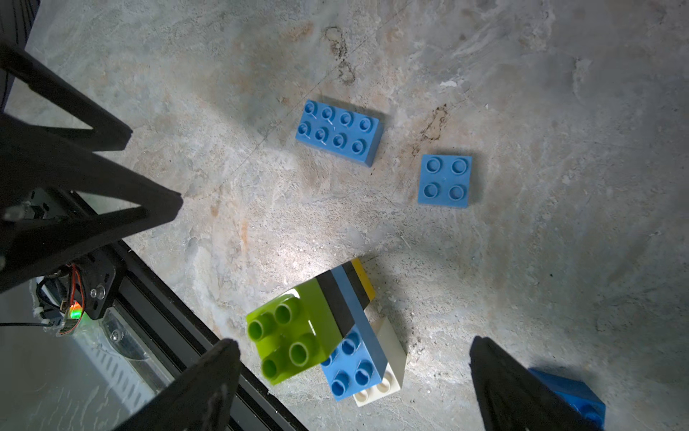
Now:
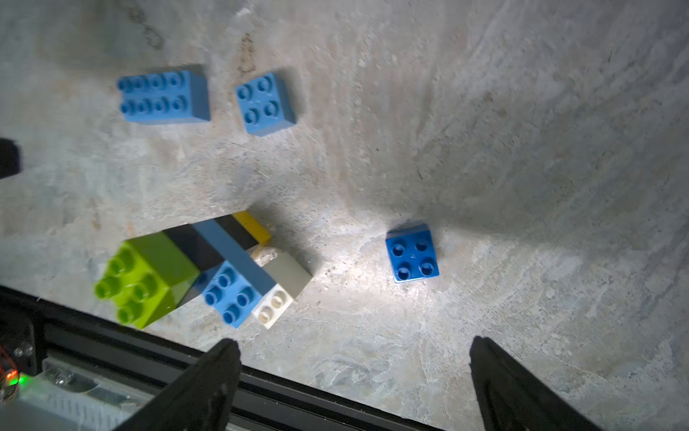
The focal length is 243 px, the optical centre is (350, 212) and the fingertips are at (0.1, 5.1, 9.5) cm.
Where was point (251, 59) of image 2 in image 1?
[439, 129]
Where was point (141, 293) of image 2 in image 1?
[302, 355]
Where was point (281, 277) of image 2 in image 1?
[390, 357]
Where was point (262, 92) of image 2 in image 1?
[454, 173]
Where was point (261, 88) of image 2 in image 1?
[455, 168]
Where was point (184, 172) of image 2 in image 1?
[322, 202]
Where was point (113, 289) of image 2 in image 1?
[266, 331]
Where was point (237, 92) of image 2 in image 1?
[423, 160]
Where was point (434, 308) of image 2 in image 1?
out of view
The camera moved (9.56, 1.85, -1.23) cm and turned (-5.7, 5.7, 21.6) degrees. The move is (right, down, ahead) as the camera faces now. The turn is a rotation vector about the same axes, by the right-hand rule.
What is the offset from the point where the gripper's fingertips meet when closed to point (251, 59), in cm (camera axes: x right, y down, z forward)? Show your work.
In image 1: (439, 129)
Lens distortion: small
Without the rotation = (439, 129) rotated by (5.7, -5.7, -21.6) degrees = (375, 80)
Parallax in x = 375 − 251 = 124 px
Pixels from centre = 375 − 350 = 25 px
Depth = (focal length × move right − pixels from centre × move ahead) ÷ parallax = (243 × 9.56 − 25 × (-1.23)) ÷ 124 = (2323.08 − (-30.75)) ÷ 124 = 2353.83 ÷ 124 = 19.0 cm
Right of the camera ≈ -7.8 cm
Down from the camera ≈ -11.2 cm
Offset = (right, down, depth) − fingertips = (-7.8, -11.2, 19.0) − (0.1, 5.1, 9.5) = (-7.9, -16.3, 9.5) cm
Is that point where the fingertips would close? no
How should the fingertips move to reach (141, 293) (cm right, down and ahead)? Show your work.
In image 1: (302, 355)
Lens distortion: small
Without the rotation = (302, 355) rotated by (5.7, -5.7, -21.6) degrees = (330, 338)
Parallax in x = 330 − 141 = 189 px
Pixels from centre = 330 − 350 = -20 px
Depth = (focal length × move right − pixels from centre × move ahead) ÷ parallax = (243 × 9.56 − (-20) × (-1.23)) ÷ 189 = (2323.08 − 24.6) ÷ 189 = 2298.48 ÷ 189 = 12.2 cm
Right of the camera ≈ -10.6 cm
Down from the camera ≈ 3.8 cm
Offset = (right, down, depth) − fingertips = (-10.6, 3.8, 12.2) − (0.1, 5.1, 9.5) = (-10.7, -1.3, 2.7) cm
Is that point where the fingertips would close? no
